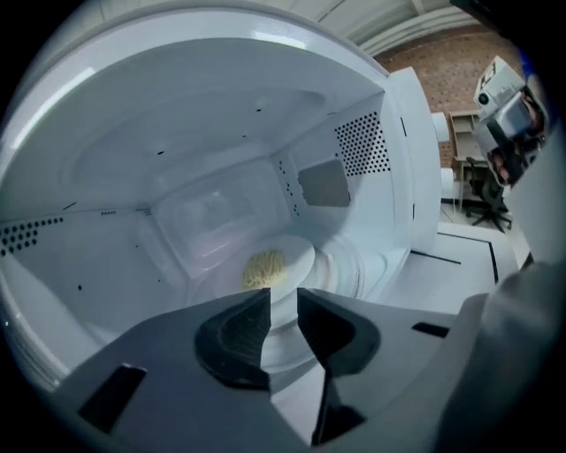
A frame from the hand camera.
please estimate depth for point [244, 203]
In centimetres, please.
The camera is 28.3 centimetres from point [244, 203].

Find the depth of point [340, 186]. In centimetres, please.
It's about 18.0 centimetres away.

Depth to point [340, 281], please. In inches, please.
I'd say 4.9 inches.

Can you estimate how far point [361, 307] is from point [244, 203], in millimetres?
Estimated: 273 millimetres.

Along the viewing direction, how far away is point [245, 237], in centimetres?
Point [245, 237] sits about 29.2 centimetres away.

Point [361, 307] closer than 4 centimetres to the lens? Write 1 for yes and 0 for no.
0

